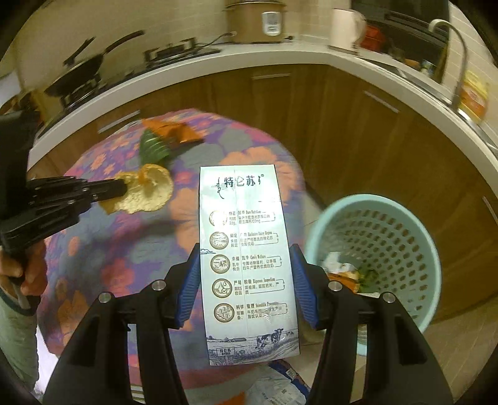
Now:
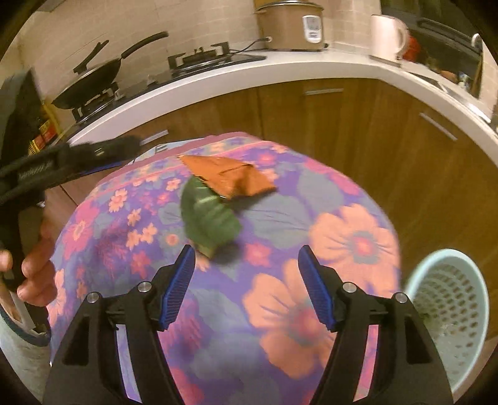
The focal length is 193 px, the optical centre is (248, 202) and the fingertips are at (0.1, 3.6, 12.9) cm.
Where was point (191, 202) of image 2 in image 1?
[142, 144]
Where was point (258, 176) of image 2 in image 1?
[191, 132]
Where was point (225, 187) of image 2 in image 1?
[163, 133]
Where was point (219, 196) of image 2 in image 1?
[158, 137]
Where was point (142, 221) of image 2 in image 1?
[115, 170]
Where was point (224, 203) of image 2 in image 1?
[161, 141]
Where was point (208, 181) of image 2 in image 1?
[153, 130]
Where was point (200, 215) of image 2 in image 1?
[146, 148]
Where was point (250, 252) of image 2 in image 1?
[179, 177]
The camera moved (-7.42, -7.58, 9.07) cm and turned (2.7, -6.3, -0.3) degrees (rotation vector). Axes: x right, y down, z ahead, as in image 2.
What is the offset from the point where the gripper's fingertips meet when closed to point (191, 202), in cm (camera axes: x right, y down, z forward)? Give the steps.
Same point in image 1: (142, 144)
Lens distortion: too large to triangulate
Depth by eye: about 17.4 cm
Right of the camera: about -5.3 cm
Down from the camera: about -0.1 cm
From the fingertips = (right, down, depth) - fingertips = (-5.3, -0.1, 17.4) - (0.1, 3.6, 12.9) = (-5.4, -3.7, 4.5) cm
Is that point where the fingertips would close? no
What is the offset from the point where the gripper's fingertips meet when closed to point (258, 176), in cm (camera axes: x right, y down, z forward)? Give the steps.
Same point in image 1: (191, 132)
Lens distortion: too large to triangulate
Depth by eye: about 22.5 cm
Right of the camera = (x - centre x) * depth / focal length = (258 - 248) * 22.5 / 193 = 1.2 cm
Down from the camera = (y - centre y) * depth / focal length = (176 - 202) * 22.5 / 193 = -3.0 cm
From the fingertips = (right, down, depth) - fingertips = (1.2, -3.0, 22.5) - (0.1, 3.6, 12.9) = (1.1, -6.6, 9.6) cm
Is that point where the fingertips would close? no
